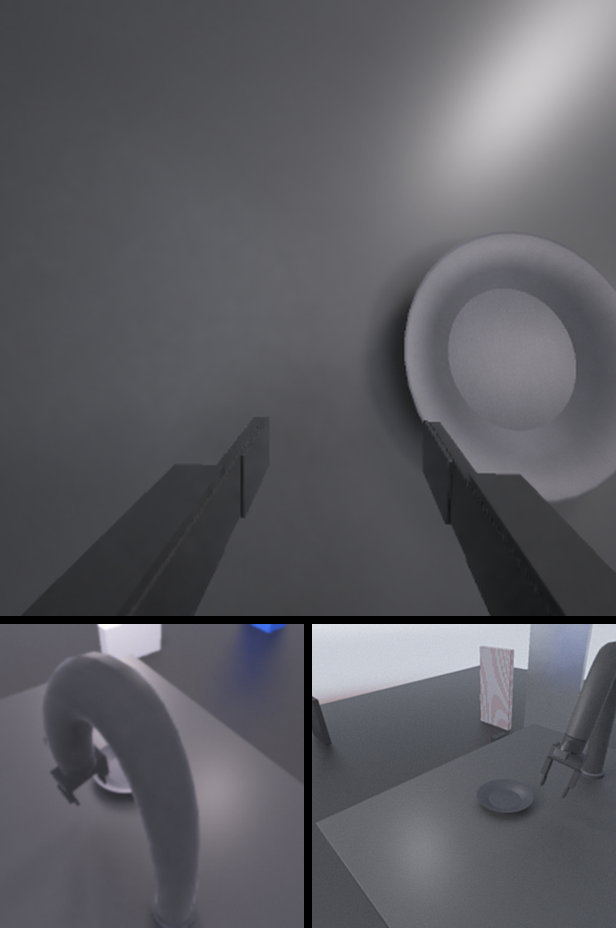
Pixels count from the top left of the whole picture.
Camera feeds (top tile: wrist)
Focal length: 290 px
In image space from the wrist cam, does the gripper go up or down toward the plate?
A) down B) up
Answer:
B
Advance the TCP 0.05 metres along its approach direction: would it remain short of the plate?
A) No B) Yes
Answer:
B
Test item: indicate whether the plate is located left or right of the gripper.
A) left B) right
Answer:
B
